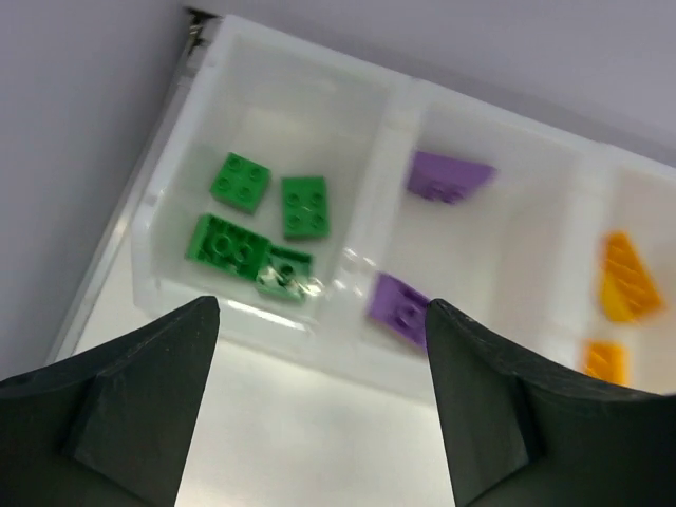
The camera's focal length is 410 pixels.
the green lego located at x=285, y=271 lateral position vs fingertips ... left by 2.6 centimetres
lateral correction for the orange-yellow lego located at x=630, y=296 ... right
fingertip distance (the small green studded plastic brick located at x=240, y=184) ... 16.3 centimetres
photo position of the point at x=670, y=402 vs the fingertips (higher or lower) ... lower
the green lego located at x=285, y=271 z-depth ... 26.8 centimetres
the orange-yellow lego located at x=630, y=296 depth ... 28.6 centimetres
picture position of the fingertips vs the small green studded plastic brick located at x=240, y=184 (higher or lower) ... lower
